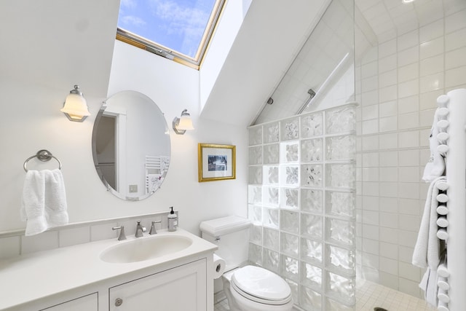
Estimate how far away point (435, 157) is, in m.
0.763
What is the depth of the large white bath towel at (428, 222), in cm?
72.6
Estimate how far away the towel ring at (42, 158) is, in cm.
121.1
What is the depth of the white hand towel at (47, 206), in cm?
108.2
